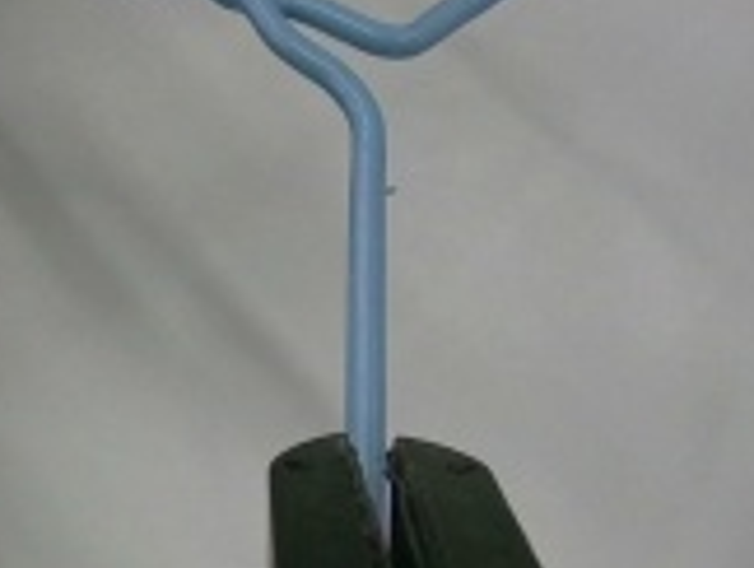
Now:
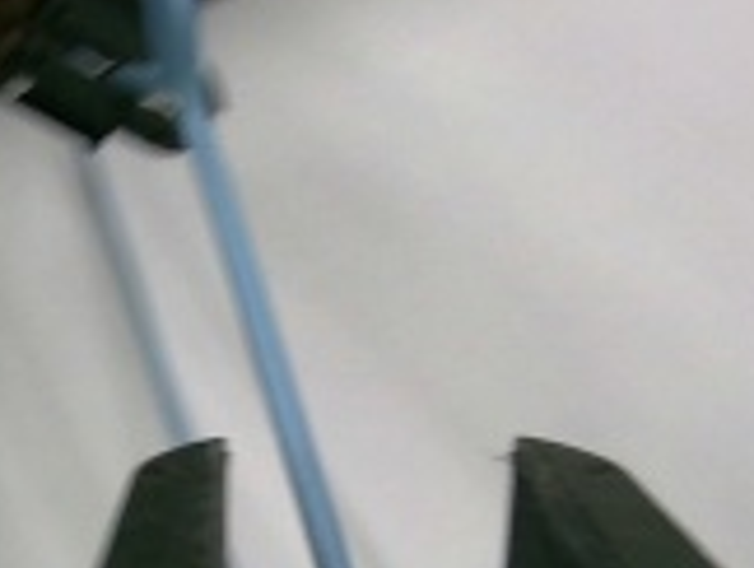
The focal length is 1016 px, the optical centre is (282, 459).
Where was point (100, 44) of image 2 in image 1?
moved
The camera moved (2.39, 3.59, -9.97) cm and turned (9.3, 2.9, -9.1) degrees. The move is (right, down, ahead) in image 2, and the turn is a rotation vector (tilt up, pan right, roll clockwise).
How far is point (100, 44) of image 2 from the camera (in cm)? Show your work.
Match in image 1: it moved, so can't triangulate
Estimated depth: about 19.8 cm
